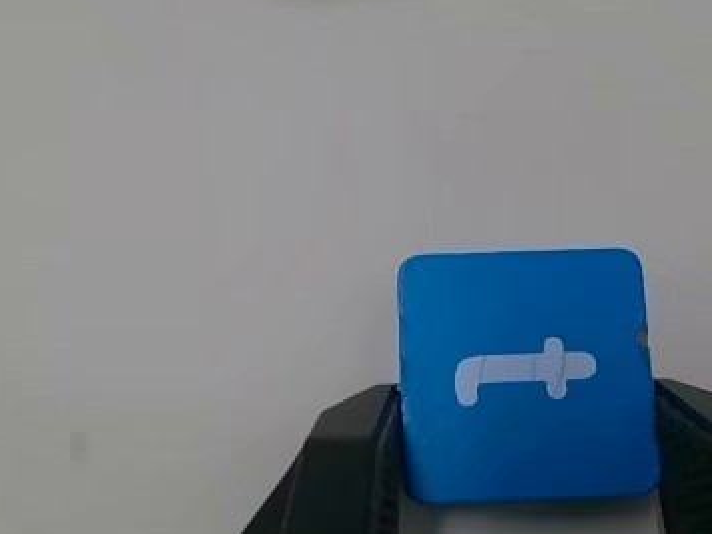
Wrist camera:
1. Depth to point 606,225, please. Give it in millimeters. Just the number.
120
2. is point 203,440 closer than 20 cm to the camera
yes
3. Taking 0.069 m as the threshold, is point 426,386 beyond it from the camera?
yes
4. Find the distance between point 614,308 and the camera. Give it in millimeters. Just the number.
91
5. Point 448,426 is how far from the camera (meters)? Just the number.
0.089
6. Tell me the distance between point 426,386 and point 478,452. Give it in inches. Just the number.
0.4
